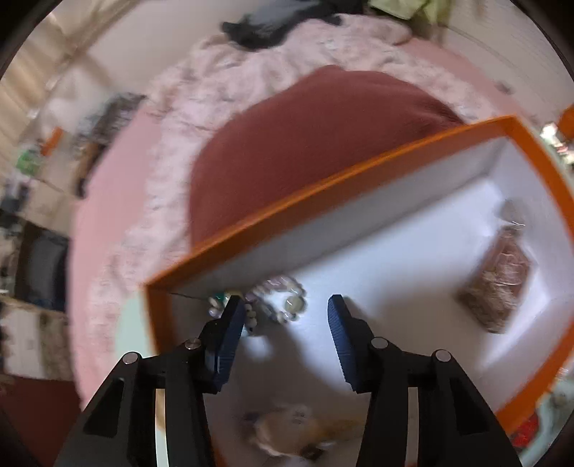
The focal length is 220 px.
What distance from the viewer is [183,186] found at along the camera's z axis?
0.317 m

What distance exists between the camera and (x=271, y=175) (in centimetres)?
14.8

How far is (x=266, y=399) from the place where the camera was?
0.117m

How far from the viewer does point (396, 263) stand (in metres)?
0.120

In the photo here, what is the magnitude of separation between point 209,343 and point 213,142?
178mm

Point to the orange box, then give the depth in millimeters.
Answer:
[287,205], 83 millimeters

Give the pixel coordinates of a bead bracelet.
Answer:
[283, 302]

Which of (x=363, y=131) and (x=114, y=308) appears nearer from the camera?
(x=363, y=131)

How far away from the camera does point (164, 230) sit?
0.271 metres

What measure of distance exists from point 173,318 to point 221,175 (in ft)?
0.380

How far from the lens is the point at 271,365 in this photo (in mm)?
123

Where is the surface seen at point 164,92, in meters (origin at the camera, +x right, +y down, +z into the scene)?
(-0.399, -0.492, 0.512)

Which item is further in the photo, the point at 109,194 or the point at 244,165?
the point at 109,194

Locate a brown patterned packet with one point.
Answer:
(499, 284)

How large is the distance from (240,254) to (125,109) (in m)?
1.119

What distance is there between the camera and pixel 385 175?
0.279 feet

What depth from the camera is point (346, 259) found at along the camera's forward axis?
0.130 meters

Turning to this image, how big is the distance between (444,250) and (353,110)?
0.401 ft

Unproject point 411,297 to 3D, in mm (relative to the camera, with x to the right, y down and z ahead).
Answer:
(73, 31, 112)
